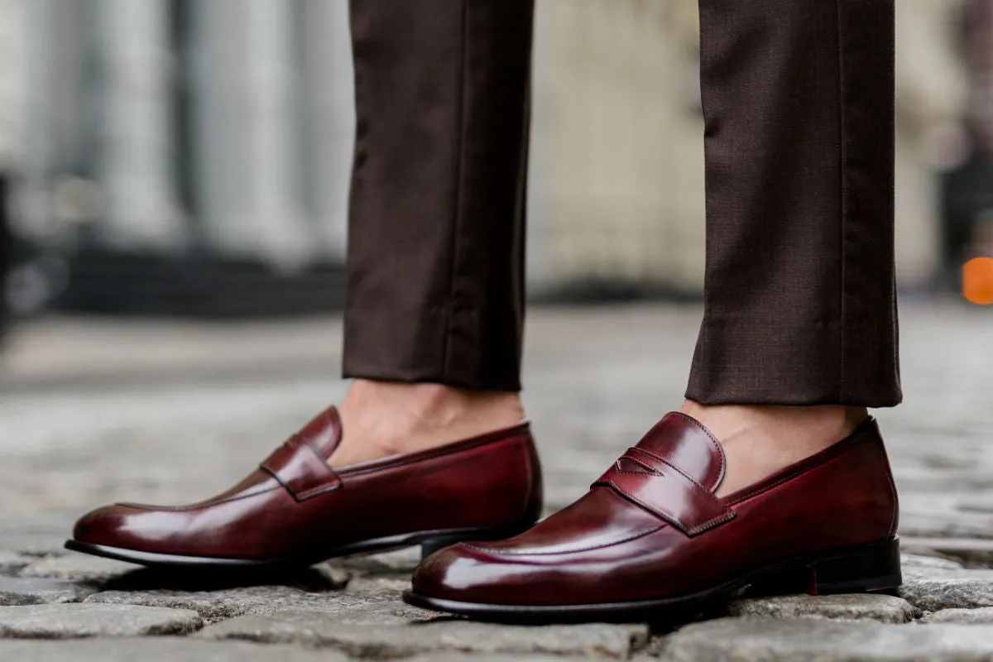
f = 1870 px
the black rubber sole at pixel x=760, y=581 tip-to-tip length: 28.3 centimeters
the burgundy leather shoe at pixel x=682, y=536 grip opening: 10.3 centimeters
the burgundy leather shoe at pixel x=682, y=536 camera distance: 102.5 centimeters
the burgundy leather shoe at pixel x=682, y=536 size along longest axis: 27.7 centimeters
